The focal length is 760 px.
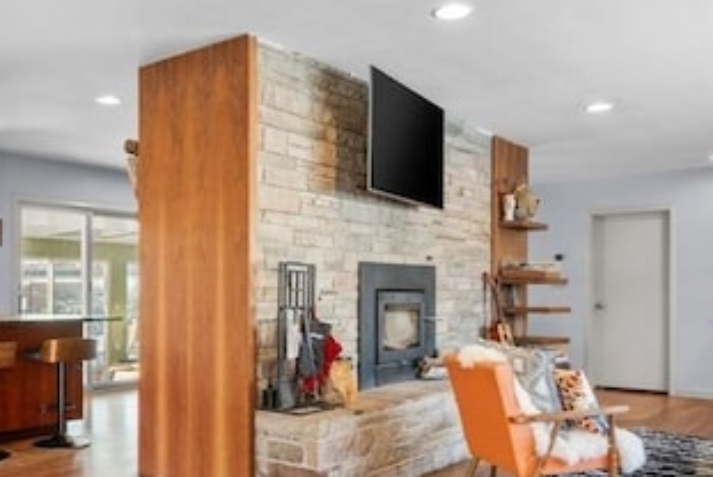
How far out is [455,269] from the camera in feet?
20.5

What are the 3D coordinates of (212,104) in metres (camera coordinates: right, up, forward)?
(-0.79, 0.72, 4.12)

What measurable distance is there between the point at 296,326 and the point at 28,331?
2253mm

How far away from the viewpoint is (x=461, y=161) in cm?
638

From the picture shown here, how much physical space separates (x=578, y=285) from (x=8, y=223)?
6.26m

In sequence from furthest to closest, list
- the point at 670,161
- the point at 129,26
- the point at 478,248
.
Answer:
1. the point at 670,161
2. the point at 478,248
3. the point at 129,26

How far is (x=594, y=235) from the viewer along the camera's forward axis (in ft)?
30.6

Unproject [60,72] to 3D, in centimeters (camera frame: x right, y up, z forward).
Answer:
(-179, 101, 447)

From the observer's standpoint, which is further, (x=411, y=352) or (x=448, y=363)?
(x=411, y=352)

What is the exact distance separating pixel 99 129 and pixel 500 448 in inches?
161

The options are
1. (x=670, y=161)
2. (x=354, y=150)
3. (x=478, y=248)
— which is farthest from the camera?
(x=670, y=161)

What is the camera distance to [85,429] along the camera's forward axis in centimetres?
554

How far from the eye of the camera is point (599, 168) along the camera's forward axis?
28.2ft

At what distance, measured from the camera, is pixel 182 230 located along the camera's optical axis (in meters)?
4.20

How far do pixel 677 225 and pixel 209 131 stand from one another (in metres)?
6.18

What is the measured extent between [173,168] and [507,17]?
74.2 inches

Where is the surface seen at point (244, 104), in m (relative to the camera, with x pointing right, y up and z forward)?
(-0.60, 0.70, 3.99)

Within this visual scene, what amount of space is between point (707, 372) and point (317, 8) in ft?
21.6

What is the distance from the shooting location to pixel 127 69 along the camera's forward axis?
14.7 ft

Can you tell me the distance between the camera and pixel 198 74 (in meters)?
4.18

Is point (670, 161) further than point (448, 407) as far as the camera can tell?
Yes

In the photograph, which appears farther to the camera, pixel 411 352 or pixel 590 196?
pixel 590 196

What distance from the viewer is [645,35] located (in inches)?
170
